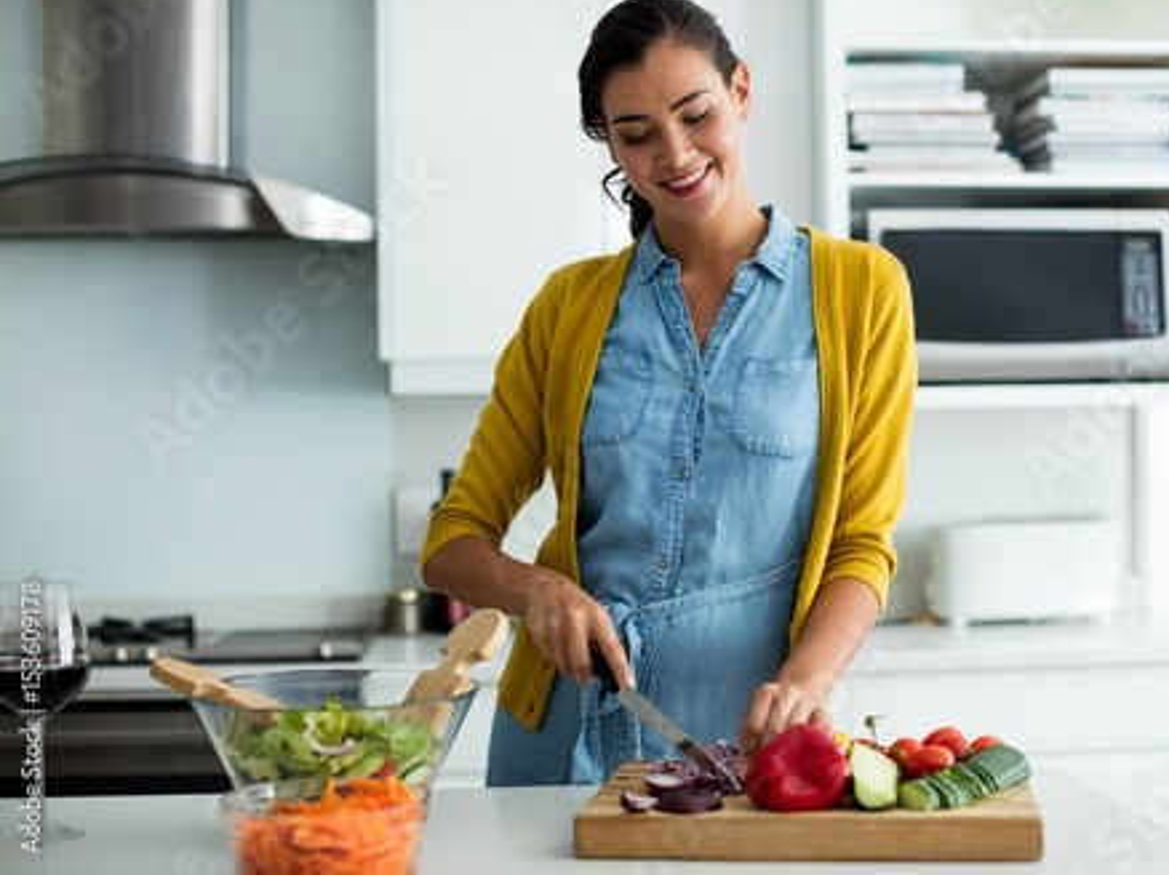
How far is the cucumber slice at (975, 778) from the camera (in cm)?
139.1
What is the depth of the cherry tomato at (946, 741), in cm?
146.2
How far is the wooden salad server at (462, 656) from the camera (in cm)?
142.8
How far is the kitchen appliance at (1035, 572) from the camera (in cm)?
322.7
